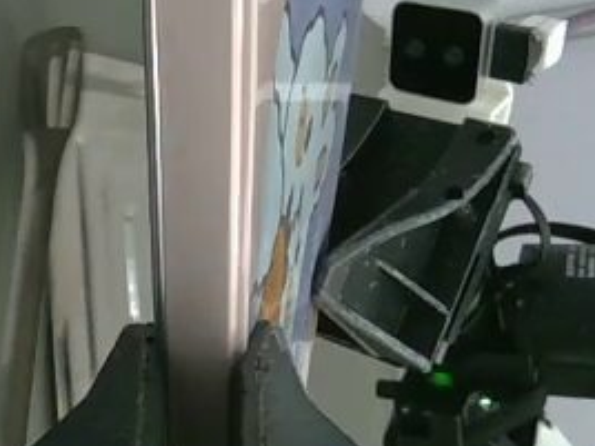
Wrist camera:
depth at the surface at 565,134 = 40 in
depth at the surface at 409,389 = 17 in
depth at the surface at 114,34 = 21 in
